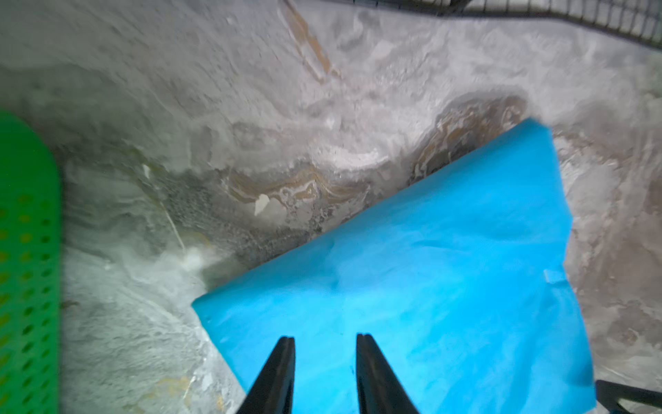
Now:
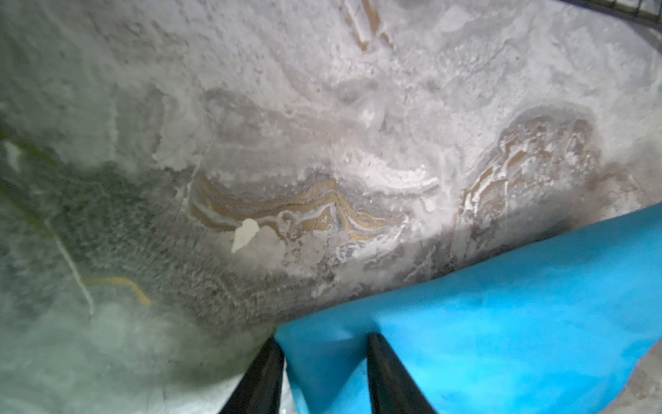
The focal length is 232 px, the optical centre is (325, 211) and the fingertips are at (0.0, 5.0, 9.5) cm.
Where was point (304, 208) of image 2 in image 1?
[296, 185]
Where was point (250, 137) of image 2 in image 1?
[258, 146]
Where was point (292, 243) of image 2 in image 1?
[290, 207]
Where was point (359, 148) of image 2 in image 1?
[327, 143]
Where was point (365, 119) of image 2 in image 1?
[328, 124]
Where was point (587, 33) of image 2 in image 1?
[500, 32]
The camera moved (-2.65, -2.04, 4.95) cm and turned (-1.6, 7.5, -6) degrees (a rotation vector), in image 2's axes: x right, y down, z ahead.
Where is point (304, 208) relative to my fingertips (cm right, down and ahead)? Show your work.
Same point in image 1: (296, 185)
Lens distortion: small
Corrected for the turn = (296, 185) rotated by (1.6, -7.5, 6) degrees = (268, 173)
Shift in x = 268 - 304 = -36 px
Pixels from centre = 268 - 325 = -57 px
Depth = (focal length * move right - pixels from centre * move ahead) / shift = (232 * (-2.65) - (-57) * 4.95) / (-36) = (-614.8 - (-282.15)) / (-36) = -332.65 / (-36) = 9.2 cm
Right of the camera = (x - centre x) * depth / focal length = (304 - 325) * 9.2 / 232 = -0.8 cm
Down from the camera = (y - centre y) * depth / focal length = (208 - 211) * 9.2 / 232 = -0.1 cm
Offset = (right, down, depth) - fingertips = (-0.8, -0.1, 9.2) - (0.0, 5.0, 9.5) = (-0.8, -5.1, -0.3) cm
Would closing now pinch that exact spot? no
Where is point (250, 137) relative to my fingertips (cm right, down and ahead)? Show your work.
Same point in image 1: (258, 146)
Lens distortion: small
Corrected for the turn = (258, 146) rotated by (1.6, -7.5, 6) degrees = (231, 127)
Shift in x = 231 - 250 = -19 px
Pixels from centre = 231 - 325 = -94 px
Depth = (focal length * move right - pixels from centre * move ahead) / shift = (232 * (-2.65) - (-94) * 4.95) / (-19) = (-614.8 - (-465.3)) / (-19) = -149.5 / (-19) = 7.9 cm
Right of the camera = (x - centre x) * depth / focal length = (250 - 325) * 7.9 / 232 = -2.6 cm
Down from the camera = (y - centre y) * depth / focal length = (137 - 211) * 7.9 / 232 = -2.5 cm
Offset = (right, down, depth) - fingertips = (-2.6, -2.5, 7.9) - (0.0, 5.0, 9.5) = (-2.6, -7.5, -1.6) cm
Would closing now pinch that exact spot? no
